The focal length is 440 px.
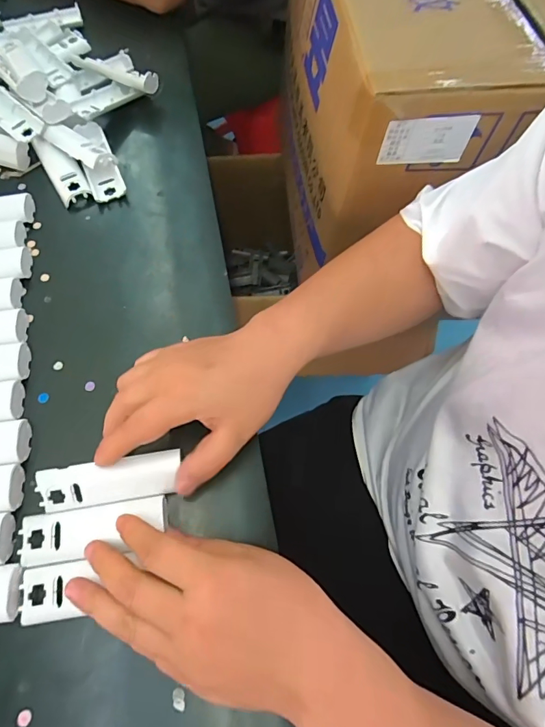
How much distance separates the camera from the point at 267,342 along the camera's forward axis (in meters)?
0.33

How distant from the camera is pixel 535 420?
31.0 cm

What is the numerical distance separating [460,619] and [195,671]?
8.52 inches

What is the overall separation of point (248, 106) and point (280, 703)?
3.321ft

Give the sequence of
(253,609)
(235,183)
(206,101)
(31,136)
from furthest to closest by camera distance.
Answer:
(235,183) → (206,101) → (31,136) → (253,609)

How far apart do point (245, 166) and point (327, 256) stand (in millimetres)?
494

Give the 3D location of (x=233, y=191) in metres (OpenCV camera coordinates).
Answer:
(-0.099, -0.417, 1.014)

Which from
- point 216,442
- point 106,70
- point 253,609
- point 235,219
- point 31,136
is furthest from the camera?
point 235,219

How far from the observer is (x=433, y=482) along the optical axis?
382mm

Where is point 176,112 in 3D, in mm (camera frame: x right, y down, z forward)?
(-125, -323, 522)

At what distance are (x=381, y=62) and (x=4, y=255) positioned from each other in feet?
1.27

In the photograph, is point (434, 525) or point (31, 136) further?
point (31, 136)

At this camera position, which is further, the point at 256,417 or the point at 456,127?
the point at 456,127

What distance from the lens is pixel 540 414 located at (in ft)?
1.00

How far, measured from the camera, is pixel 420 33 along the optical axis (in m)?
0.40

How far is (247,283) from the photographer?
1162mm

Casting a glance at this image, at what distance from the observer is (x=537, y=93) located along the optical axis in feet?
1.24

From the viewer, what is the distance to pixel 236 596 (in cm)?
25.9

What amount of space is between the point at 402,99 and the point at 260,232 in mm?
827

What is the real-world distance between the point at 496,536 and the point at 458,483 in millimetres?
41

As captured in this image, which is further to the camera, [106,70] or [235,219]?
[235,219]

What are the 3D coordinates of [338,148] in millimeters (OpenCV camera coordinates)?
(67, -228, 451)

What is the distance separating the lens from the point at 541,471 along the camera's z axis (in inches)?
12.65
